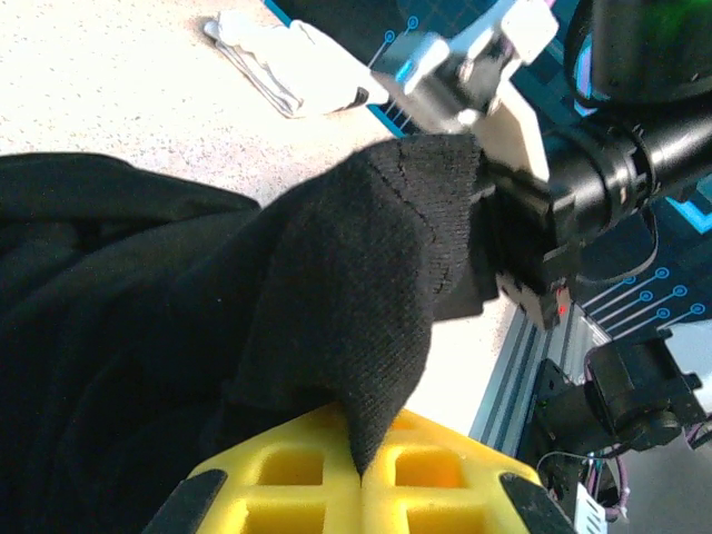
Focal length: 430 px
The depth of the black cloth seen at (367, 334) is 0.069 m.
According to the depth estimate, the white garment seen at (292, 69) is 0.526 m from the camera.
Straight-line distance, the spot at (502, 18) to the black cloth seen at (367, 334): 0.136 m.
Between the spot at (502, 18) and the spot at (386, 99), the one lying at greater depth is the spot at (386, 99).
